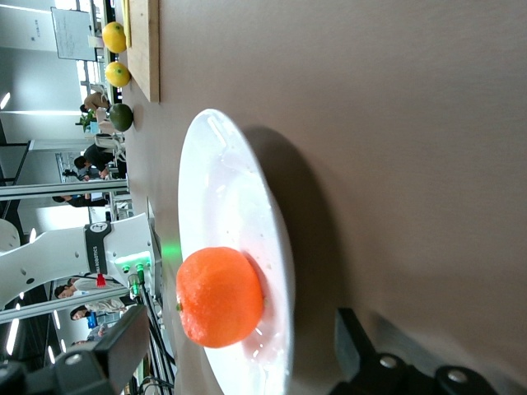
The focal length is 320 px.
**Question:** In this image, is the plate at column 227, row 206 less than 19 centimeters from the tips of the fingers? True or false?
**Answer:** True.

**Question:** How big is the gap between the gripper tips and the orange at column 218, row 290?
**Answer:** 5.4 centimeters.

